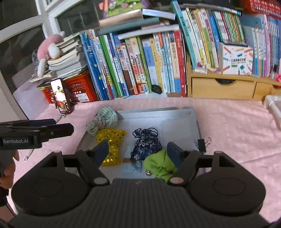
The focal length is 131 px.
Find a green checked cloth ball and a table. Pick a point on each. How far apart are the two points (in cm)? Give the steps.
Green checked cloth ball: at (105, 117), depth ≈ 35.7 cm
Table: at (228, 126), depth ≈ 28.8 cm
Difference in the image plane ≈ 33.1 cm
Depth difference = 35.7 - 28.8 = 6.9 cm
Distance = sqrt(difference in the image plane^2 + depth difference^2) = sqrt(33.1^2 + 6.9^2) = 33.8 cm
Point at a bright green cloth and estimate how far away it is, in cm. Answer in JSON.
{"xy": [160, 165], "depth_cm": 21.6}
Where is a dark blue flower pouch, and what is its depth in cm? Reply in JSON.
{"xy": [146, 143], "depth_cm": 27.0}
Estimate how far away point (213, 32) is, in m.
0.313
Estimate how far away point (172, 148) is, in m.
0.114
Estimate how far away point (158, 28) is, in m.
0.330
